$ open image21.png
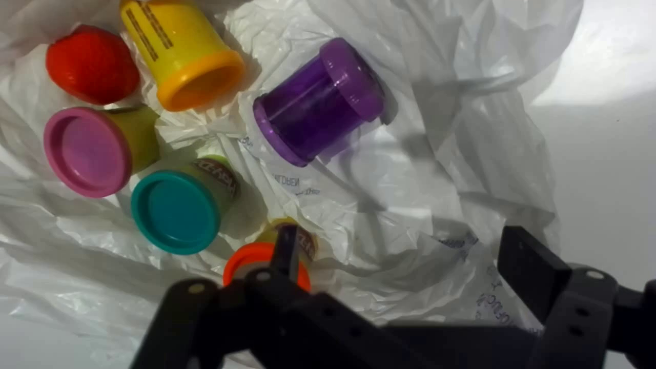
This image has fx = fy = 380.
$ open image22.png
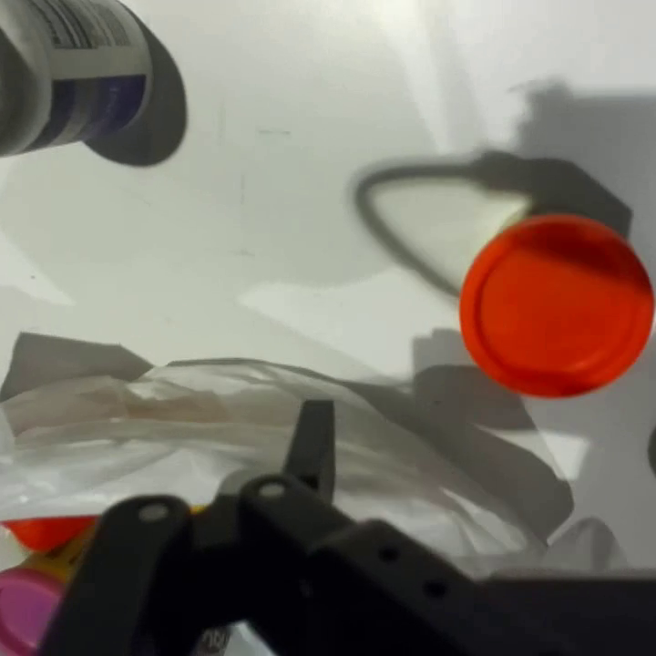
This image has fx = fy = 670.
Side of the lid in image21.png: left.
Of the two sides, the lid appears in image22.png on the right.
